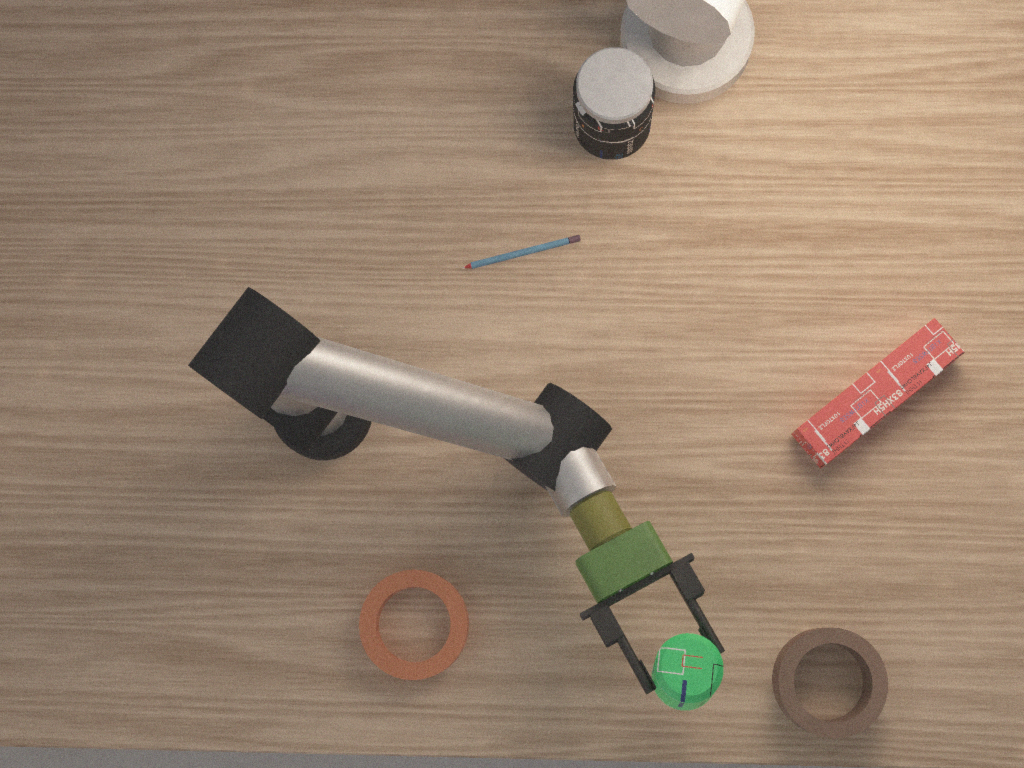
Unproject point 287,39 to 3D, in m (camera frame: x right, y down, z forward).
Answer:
(-0.249, -0.382, 1.583)

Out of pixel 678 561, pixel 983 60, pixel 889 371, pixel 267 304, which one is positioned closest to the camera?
pixel 267 304

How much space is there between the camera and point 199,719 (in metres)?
1.460

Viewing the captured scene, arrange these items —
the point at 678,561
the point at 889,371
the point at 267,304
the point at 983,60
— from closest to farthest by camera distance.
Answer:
the point at 267,304, the point at 678,561, the point at 889,371, the point at 983,60

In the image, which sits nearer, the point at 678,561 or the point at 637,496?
the point at 678,561

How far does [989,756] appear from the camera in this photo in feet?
4.652

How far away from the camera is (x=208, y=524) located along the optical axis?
1494 millimetres

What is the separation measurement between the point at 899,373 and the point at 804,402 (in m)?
0.101

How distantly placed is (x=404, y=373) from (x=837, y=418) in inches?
17.93

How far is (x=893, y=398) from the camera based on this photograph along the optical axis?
144.4cm

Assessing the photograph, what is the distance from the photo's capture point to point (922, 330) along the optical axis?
57.27 inches

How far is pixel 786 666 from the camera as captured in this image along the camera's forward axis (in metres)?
1.395

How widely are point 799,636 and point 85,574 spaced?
2.416 ft

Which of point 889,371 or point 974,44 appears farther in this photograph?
point 974,44

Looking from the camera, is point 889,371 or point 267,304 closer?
point 267,304

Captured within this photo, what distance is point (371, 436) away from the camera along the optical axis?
150.2 centimetres

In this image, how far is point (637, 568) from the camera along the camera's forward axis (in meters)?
1.348

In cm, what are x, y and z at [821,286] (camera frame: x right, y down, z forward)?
(32.7, -10.3, 150.8)

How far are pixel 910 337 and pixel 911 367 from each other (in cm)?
3.1

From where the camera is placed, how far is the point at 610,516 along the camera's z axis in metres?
1.362

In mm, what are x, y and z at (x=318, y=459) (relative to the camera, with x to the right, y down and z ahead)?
(-202, 79, 1488)

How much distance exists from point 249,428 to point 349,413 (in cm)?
26.5

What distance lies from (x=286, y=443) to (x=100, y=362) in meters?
0.232
